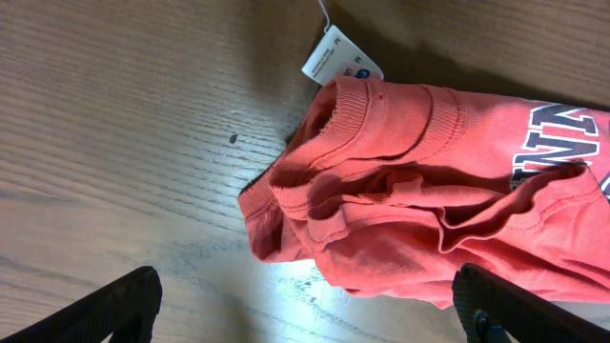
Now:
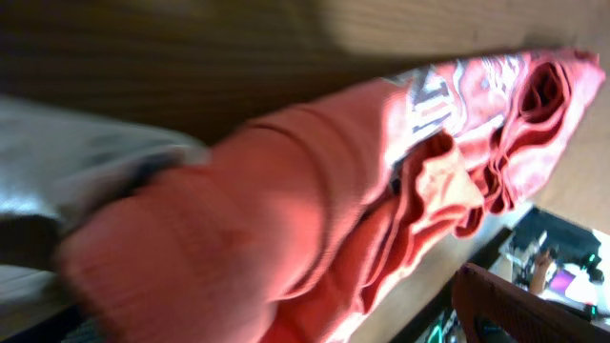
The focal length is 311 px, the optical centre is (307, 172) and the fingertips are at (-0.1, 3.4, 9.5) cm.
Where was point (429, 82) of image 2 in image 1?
[567, 112]
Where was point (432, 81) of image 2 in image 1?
[572, 113]
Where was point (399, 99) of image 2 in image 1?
[522, 109]
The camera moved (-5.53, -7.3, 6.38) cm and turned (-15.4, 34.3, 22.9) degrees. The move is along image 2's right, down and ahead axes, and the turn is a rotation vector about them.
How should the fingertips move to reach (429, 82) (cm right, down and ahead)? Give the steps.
In image 1: (567, 112)
Lens distortion: small
With the camera's turn undone = (567, 112) rotated by (15.4, -34.3, -22.9) degrees = (302, -11)
Shift in x = 302 - 429 = -127 px
Pixels from centre = 302 - 307 = -5 px
Depth = (focal length * move right - pixels from centre * move ahead) / shift = (311 * (-5.53) - (-5) * 6.38) / (-127) = (-1719.83 - (-31.9)) / (-127) = -1687.93 / (-127) = 13.3 cm
Right of the camera = (x - centre x) * depth / focal length = (429 - 307) * 13.3 / 311 = 5.2 cm
Down from the camera = (y - centre y) * depth / focal length = (82 - 172) * 13.3 / 311 = -3.8 cm
From the fingertips = (right, down, depth) - fingertips = (5.2, -3.8, 13.3) - (-0.1, 3.4, 9.5) = (5.3, -7.2, 3.8) cm
Would the fingertips close on that exact spot? no
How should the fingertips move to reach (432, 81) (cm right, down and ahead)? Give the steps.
In image 1: (572, 113)
Lens distortion: small
With the camera's turn undone = (572, 113) rotated by (15.4, -34.3, -22.9) degrees = (306, -10)
Shift in x = 306 - 432 = -126 px
Pixels from centre = 306 - 307 = -1 px
Depth = (focal length * move right - pixels from centre * move ahead) / shift = (311 * (-5.53) - (-1) * 6.38) / (-126) = (-1719.83 - (-6.38)) / (-126) = -1713.45 / (-126) = 13.6 cm
Right of the camera = (x - centre x) * depth / focal length = (432 - 307) * 13.6 / 311 = 5.5 cm
Down from the camera = (y - centre y) * depth / focal length = (81 - 172) * 13.6 / 311 = -4.0 cm
From the fingertips = (right, down, depth) - fingertips = (5.5, -4.0, 13.6) - (-0.1, 3.4, 9.5) = (5.6, -7.4, 4.1) cm
Would the fingertips close on that exact spot? no
